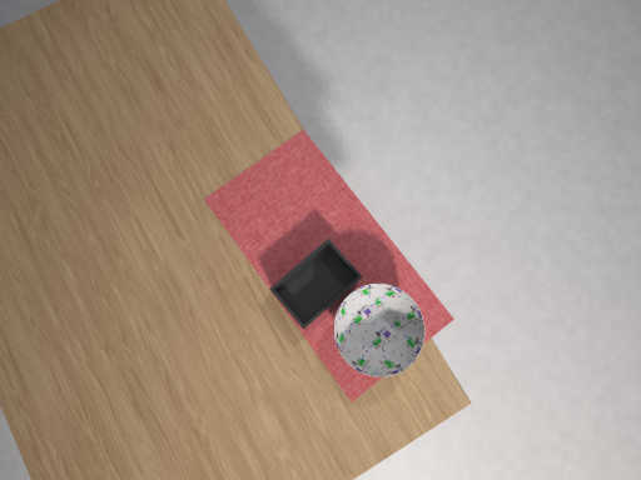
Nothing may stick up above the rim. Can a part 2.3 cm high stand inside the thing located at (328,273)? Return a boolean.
True

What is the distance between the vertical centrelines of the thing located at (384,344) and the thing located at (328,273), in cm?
18.0

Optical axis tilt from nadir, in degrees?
9

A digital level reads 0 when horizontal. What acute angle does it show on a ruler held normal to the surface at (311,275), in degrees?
90

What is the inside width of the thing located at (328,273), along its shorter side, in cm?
11.1

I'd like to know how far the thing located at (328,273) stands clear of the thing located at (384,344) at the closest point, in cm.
1.8

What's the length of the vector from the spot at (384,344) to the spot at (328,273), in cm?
22.7

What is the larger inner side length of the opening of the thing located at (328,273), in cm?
17.5

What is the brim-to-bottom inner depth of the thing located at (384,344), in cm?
8.1

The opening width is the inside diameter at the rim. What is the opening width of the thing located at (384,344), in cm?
20.7

